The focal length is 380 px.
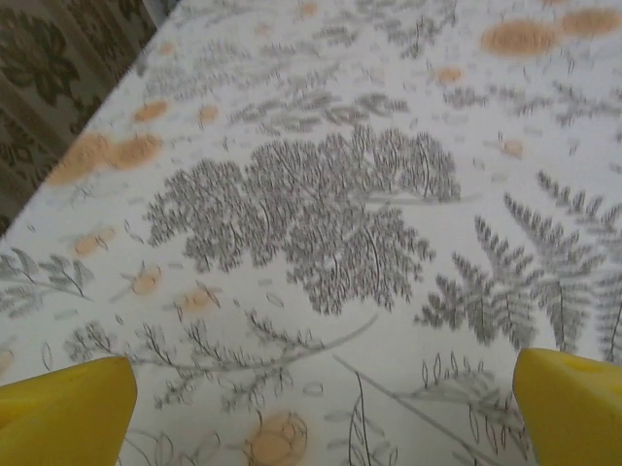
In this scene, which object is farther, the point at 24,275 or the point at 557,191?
the point at 24,275

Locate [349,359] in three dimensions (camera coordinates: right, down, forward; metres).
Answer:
(0.013, 0.045, 0.136)

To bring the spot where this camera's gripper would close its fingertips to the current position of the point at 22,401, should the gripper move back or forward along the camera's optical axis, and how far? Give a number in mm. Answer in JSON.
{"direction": "back", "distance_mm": 21}

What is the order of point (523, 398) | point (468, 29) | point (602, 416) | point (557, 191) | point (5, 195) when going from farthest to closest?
point (5, 195), point (468, 29), point (557, 191), point (523, 398), point (602, 416)

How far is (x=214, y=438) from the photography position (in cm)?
12.9

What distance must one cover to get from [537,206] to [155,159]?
0.20 meters

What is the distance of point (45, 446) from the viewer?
66mm

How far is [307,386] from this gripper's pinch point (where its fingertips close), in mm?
44

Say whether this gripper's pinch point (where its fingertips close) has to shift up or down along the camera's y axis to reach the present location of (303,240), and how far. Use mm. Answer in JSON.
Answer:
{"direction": "up", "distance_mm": 31}

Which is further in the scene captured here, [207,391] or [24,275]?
[24,275]

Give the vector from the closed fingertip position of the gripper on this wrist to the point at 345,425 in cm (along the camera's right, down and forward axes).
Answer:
(0.8, 2.9, 3.0)

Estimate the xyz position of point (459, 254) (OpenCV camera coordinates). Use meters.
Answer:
(0.058, 0.009, 0.151)

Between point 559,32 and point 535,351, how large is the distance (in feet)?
0.72

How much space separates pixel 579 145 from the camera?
0.17m

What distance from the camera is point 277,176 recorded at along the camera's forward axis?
19.5cm

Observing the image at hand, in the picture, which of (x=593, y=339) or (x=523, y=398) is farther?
(x=593, y=339)

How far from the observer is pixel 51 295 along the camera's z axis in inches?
7.01

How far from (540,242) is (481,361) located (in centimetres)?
5.5

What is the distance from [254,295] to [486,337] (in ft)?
0.29

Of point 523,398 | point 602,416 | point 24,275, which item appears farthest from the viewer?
point 24,275

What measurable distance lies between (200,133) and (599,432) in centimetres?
22.3

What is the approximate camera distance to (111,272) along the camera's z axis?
0.588 ft

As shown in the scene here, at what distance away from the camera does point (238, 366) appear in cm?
14.2

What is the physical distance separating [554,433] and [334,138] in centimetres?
16.1

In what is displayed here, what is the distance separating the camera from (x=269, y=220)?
179 millimetres

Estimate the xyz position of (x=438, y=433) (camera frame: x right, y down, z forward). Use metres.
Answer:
(0.039, 0.063, 0.117)

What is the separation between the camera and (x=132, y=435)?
0.13 metres
